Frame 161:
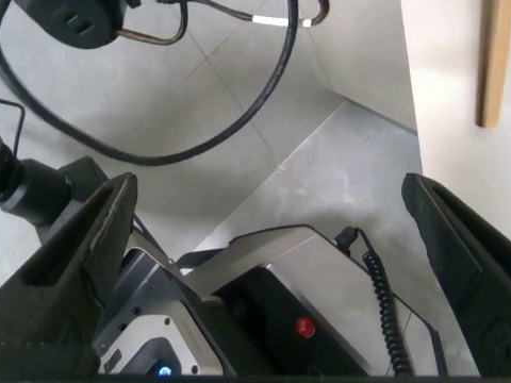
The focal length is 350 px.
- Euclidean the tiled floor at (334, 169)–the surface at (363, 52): 0.285 m
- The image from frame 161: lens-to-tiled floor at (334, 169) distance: 0.903 m
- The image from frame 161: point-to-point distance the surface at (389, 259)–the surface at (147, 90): 0.604 m
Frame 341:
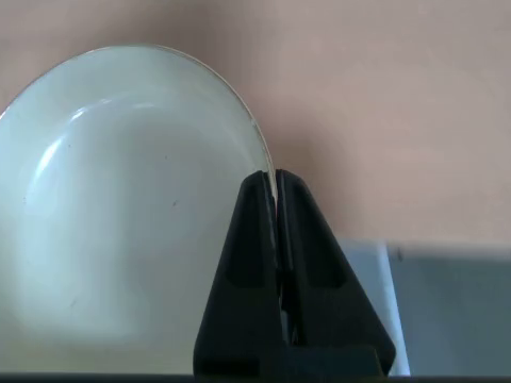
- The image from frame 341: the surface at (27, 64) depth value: 0.224 m
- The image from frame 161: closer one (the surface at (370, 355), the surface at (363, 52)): The surface at (370, 355)
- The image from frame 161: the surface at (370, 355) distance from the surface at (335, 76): 0.705 m
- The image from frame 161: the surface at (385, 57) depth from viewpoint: 0.721 m
